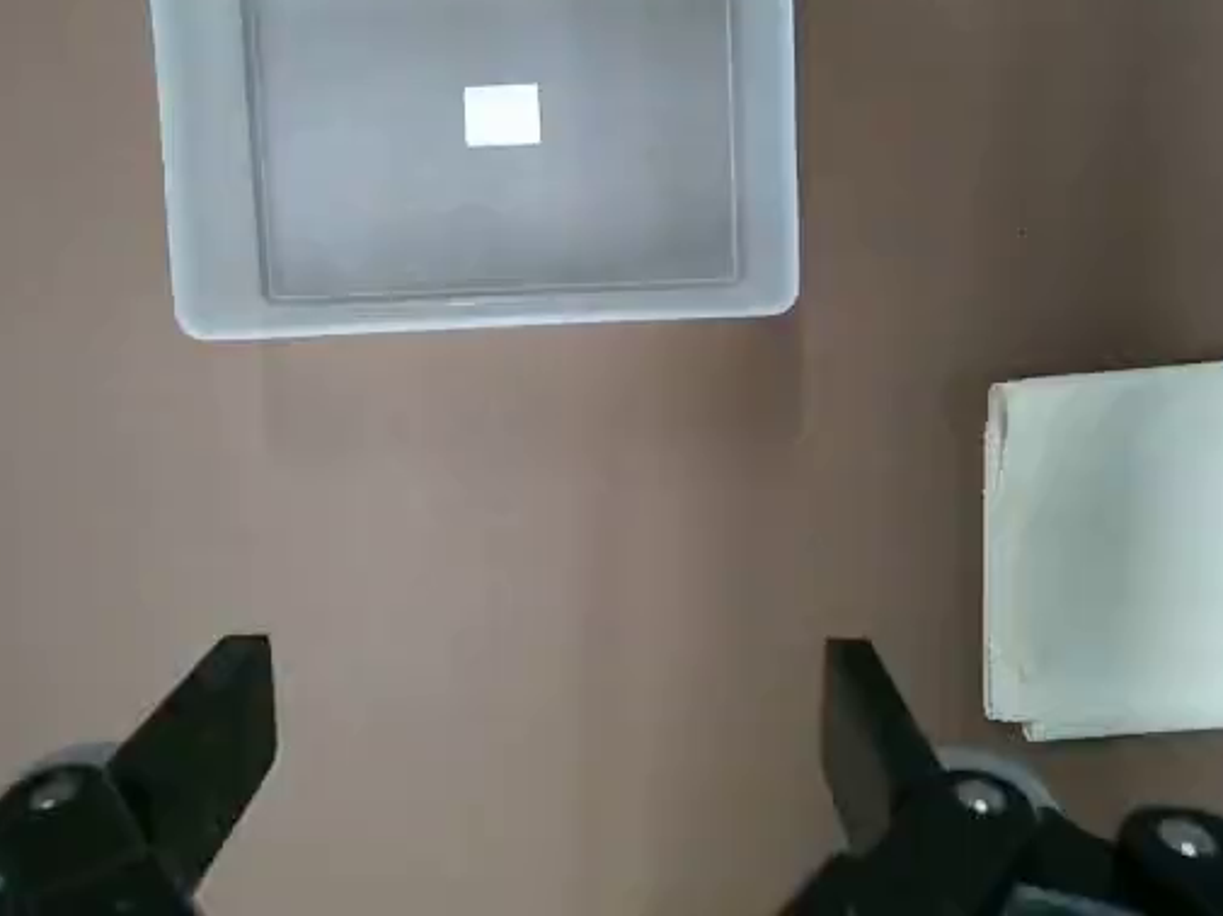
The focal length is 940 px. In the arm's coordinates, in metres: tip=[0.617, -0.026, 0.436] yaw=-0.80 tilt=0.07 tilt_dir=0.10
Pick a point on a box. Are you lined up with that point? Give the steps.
Box: at (771, 95)
Spot straight below the gripper: (574, 377)
Error right in the picture ≈ 0.106 m
Error up in the picture ≈ 0.158 m
Picture right, in the arm's axes = (cos(yaw), sin(yaw)) = (cos(-0.80), sin(-0.80)) = (0.697, -0.717)
Picture up, in the arm's axes = (-sin(yaw), cos(yaw)) = (0.717, 0.697)
Move = error right * picture right + error up * picture up = 0.106 * (0.697, -0.717) + 0.158 * (0.717, 0.697) = (0.187, 0.034) m
Goal = tip + move = (0.617, -0.026) + (0.187, 0.034) = (0.804, 0.008) m
Length of the move = sqrt(0.187^2 + 0.034^2) = 0.190 m
Lined up (within 0.02 m)? 0.190 >= 0.02, so no
